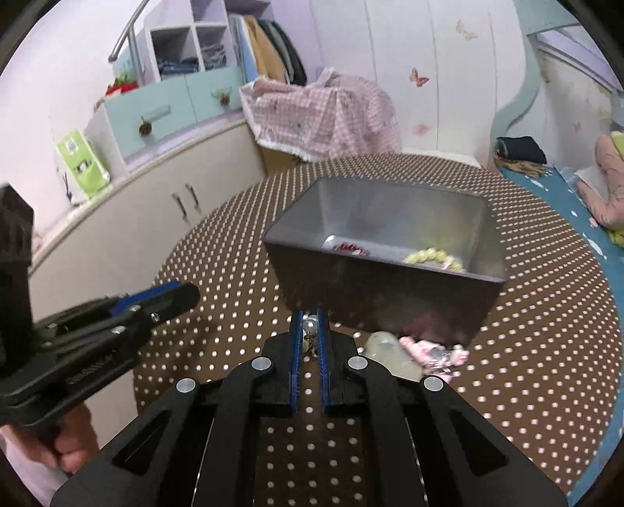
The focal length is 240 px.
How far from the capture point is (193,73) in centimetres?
71.4

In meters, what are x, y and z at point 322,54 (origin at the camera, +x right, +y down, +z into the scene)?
(0.096, -1.348, 1.153)

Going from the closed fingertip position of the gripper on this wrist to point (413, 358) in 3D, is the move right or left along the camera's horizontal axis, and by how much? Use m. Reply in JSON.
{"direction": "right", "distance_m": 0.063}

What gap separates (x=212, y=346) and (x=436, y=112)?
1.684 m

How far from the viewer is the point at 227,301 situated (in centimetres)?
20.5

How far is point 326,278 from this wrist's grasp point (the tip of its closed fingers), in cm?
3.0

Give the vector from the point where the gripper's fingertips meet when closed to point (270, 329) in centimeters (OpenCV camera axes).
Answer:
(-2.9, 1.7, 4.7)

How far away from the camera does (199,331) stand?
183 millimetres

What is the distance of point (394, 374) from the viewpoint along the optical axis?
0.407 ft

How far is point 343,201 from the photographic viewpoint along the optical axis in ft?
0.685

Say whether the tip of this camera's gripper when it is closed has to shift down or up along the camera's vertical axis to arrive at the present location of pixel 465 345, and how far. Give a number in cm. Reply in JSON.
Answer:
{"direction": "down", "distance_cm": 2.0}

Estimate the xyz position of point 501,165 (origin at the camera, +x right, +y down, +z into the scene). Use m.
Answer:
(1.130, -0.547, 0.988)

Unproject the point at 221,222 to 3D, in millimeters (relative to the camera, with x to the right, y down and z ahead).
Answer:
(-121, -52, 323)

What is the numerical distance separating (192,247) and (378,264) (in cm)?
25.1

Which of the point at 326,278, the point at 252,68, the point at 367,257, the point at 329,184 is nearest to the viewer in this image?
the point at 367,257

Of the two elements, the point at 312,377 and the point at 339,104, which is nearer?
the point at 312,377

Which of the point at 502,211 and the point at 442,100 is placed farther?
the point at 442,100

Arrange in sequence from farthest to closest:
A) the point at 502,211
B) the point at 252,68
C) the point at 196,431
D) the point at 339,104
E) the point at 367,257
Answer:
the point at 252,68 → the point at 339,104 → the point at 502,211 → the point at 367,257 → the point at 196,431

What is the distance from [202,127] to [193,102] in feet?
0.425

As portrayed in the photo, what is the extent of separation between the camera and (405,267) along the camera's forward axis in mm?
109

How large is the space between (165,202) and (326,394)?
0.851 m

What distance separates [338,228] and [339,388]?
180mm

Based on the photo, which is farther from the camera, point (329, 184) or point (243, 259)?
point (243, 259)

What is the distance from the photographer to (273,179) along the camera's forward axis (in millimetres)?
406

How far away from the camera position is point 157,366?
0.159 metres

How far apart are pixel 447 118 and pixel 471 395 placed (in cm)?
165.5

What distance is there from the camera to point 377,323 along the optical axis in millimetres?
148
